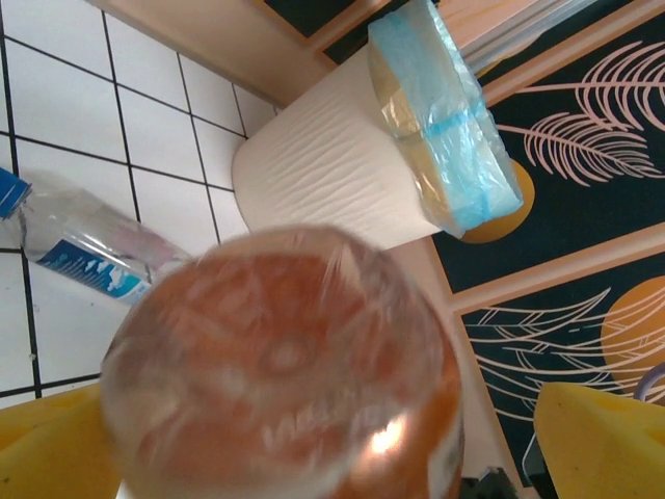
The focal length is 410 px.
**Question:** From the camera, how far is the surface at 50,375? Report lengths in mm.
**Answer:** Somewhere near 288 millimetres.

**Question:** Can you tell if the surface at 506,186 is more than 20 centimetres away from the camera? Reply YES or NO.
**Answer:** YES

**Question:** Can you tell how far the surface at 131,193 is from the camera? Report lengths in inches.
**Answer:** 15.8 inches from the camera.

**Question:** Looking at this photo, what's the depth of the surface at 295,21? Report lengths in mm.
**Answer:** 605 millimetres.

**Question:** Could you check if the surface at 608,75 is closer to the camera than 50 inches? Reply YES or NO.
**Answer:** YES

